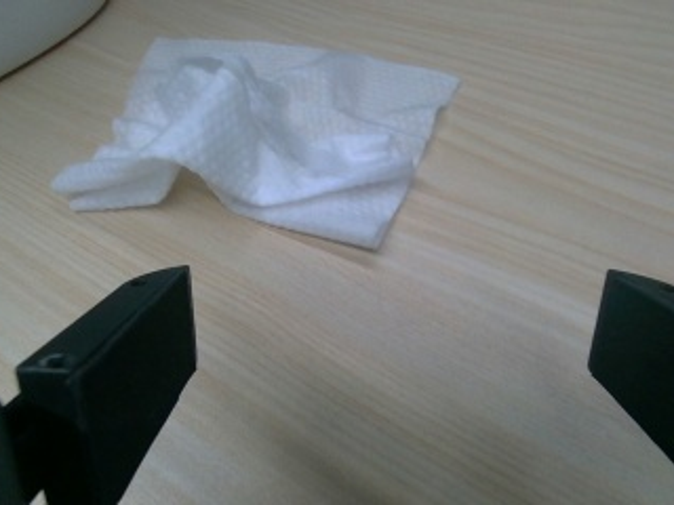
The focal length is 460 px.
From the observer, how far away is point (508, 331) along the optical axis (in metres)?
0.135

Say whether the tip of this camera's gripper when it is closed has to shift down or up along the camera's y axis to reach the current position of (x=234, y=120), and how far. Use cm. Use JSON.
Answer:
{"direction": "up", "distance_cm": 5.0}

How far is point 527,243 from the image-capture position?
0.496 feet

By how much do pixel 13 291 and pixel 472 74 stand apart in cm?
19.2

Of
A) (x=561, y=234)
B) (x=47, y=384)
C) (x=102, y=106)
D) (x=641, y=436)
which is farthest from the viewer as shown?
(x=102, y=106)

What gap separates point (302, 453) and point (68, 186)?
117mm

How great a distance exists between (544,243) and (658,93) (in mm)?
97

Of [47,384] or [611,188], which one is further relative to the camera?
[611,188]

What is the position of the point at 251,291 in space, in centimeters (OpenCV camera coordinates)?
(-2.7, 1.2, 14.6)

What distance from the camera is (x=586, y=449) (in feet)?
0.384

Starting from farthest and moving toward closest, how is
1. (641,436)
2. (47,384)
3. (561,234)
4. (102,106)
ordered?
(102,106) > (561,234) > (641,436) > (47,384)

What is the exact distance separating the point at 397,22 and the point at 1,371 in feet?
0.690

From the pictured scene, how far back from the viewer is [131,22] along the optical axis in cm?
22.8

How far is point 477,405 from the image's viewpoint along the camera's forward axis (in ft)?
0.409

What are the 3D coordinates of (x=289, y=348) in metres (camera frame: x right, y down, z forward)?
(-0.014, 0.028, 0.135)

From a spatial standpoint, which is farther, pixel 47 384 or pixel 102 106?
pixel 102 106

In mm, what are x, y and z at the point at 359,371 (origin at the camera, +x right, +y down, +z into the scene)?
(6, 34, 131)

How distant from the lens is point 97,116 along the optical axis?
0.193 metres

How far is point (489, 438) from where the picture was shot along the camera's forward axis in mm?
120

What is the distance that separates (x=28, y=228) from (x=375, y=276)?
0.124 metres

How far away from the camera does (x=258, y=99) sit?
15.6cm

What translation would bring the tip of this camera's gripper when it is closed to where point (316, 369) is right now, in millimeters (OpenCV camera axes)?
(-17, 27, 20)

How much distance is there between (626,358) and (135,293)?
8.6cm

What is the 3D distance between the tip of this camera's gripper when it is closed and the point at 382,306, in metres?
0.031

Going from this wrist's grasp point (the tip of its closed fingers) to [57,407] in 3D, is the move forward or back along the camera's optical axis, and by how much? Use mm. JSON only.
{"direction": "back", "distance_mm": 54}

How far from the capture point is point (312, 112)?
18.4cm
